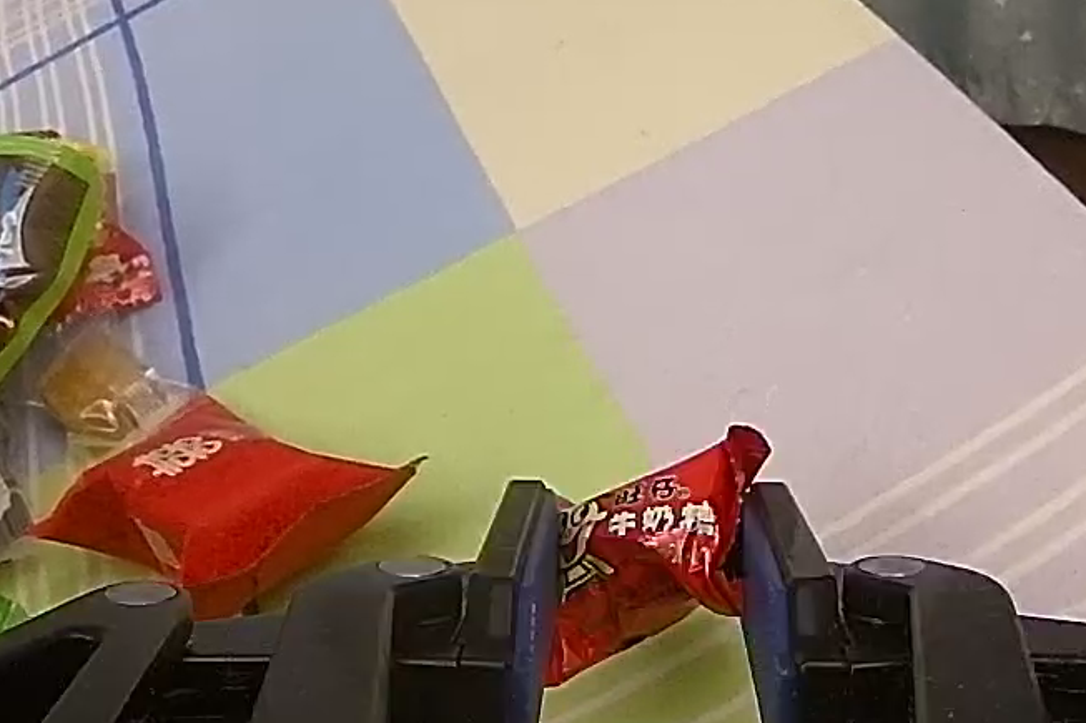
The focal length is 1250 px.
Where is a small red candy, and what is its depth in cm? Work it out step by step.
Pixel: (649, 545)
Edges: (625, 484), (679, 622)
Span in the image = √((679 − 625)² + (622 − 484)²) = 148 px
Real span ≈ 1.7 cm
Depth = focal length × real span / span in the image = 1250 × 1.7 / 148 = 14.4 cm
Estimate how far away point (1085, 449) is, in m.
0.198
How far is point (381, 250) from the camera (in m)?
0.270
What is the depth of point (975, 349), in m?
0.218
